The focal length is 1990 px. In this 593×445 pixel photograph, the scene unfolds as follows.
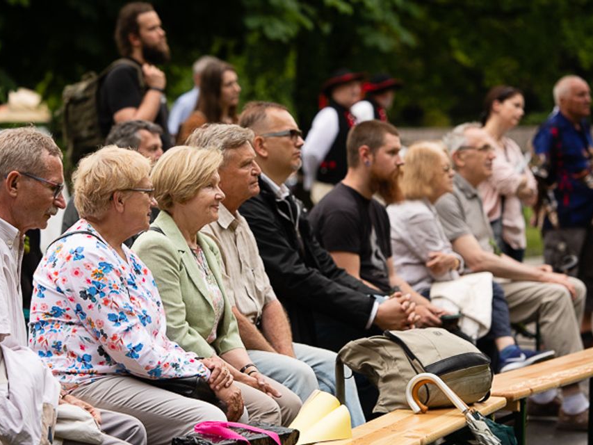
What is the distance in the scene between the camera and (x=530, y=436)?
12181 millimetres

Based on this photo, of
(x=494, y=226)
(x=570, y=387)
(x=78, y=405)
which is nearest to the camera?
(x=78, y=405)

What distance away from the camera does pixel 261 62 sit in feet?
93.6

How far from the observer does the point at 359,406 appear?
30.8ft

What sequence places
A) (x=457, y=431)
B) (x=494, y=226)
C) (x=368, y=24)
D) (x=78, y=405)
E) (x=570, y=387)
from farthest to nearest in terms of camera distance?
(x=368, y=24) > (x=494, y=226) > (x=570, y=387) > (x=457, y=431) > (x=78, y=405)

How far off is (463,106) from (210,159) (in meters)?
57.8

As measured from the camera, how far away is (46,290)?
7.27m

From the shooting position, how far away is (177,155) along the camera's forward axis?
870 centimetres

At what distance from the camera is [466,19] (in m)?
35.6

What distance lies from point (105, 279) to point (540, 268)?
7.25 meters

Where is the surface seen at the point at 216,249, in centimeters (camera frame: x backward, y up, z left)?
(-914, -12, 37)

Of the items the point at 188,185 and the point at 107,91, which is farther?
the point at 107,91

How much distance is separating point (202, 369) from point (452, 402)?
1.20 meters

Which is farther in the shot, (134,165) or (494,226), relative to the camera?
(494,226)

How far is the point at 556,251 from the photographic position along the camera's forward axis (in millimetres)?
17193

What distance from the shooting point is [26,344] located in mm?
6756

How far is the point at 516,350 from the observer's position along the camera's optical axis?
12247mm

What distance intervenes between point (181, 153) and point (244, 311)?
3.69ft

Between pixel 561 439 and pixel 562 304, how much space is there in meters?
1.42

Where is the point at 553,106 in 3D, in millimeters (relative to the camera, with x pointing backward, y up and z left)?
(-50880, 2947, -6531)

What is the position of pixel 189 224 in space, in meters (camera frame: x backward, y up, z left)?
(-8.61, -0.01, 0.46)

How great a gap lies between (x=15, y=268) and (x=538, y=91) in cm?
3728
